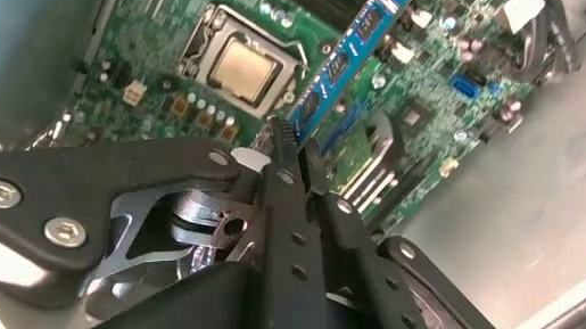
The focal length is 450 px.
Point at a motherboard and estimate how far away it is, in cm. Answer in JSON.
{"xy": [237, 3], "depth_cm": 26.9}
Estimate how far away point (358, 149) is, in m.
0.249
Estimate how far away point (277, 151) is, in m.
0.142
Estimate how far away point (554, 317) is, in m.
0.168
